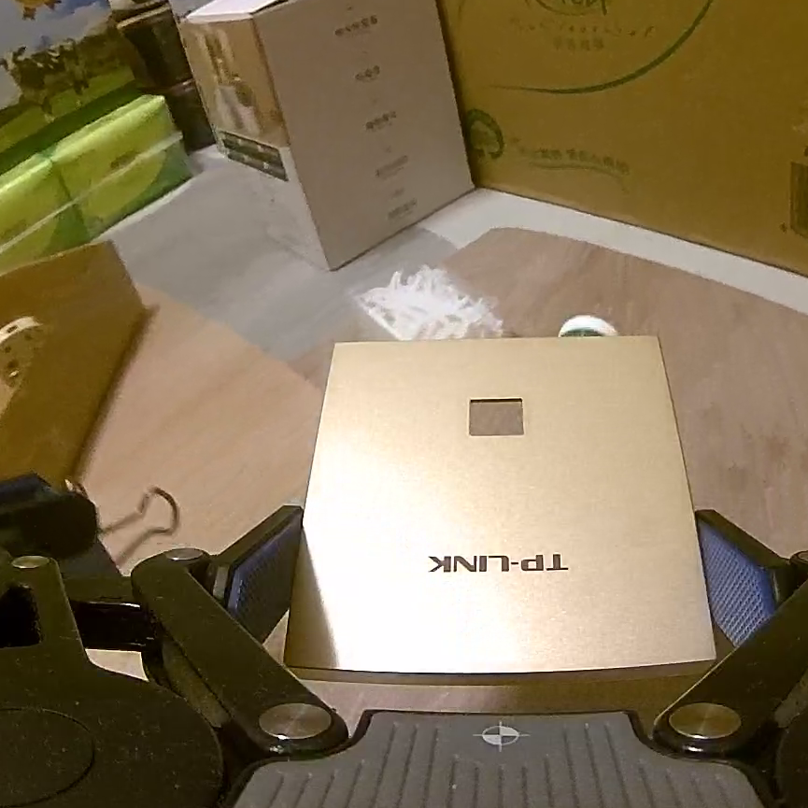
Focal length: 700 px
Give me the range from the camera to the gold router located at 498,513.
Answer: That's 5.1 inches.
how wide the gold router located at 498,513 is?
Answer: I'd estimate 2.9 inches.
